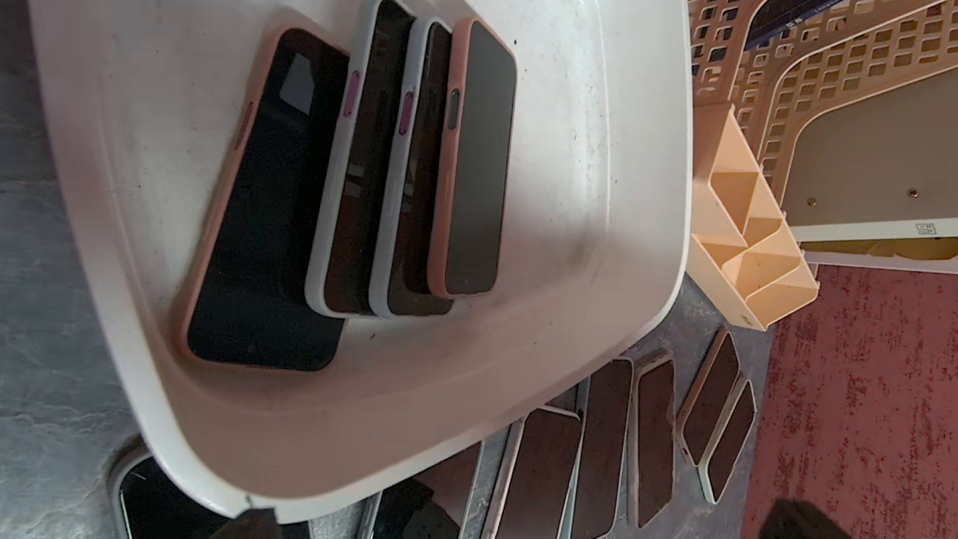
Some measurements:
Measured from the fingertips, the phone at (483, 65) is 9.9 in away.
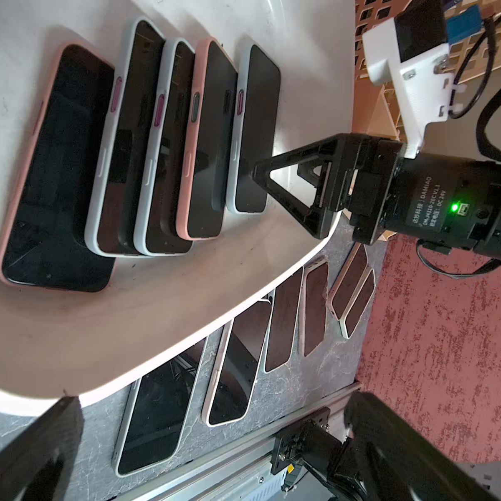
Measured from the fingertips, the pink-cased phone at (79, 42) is 8.5 in away.
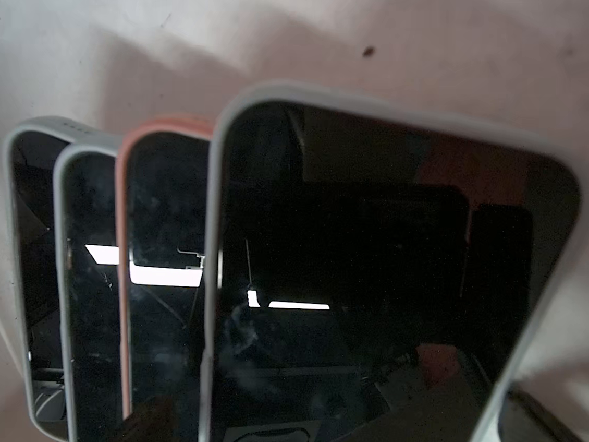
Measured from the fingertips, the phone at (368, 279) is 1.6 in away.
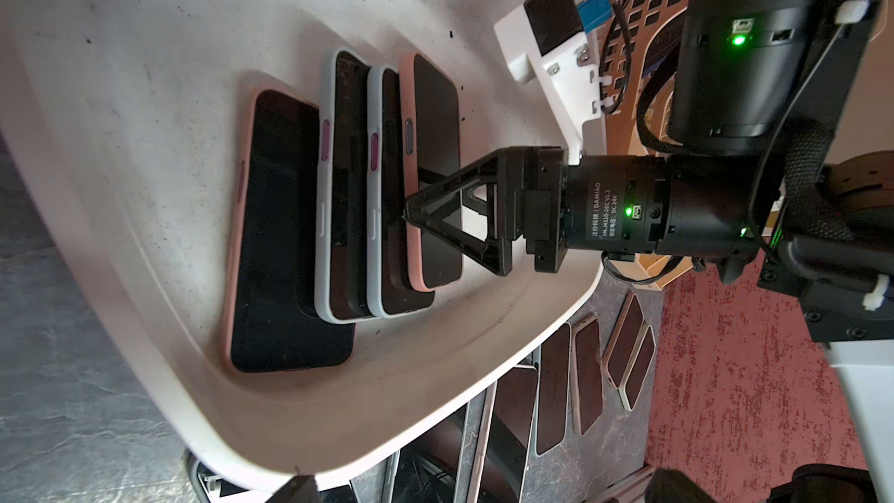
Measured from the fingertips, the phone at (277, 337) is 6.4 in away.
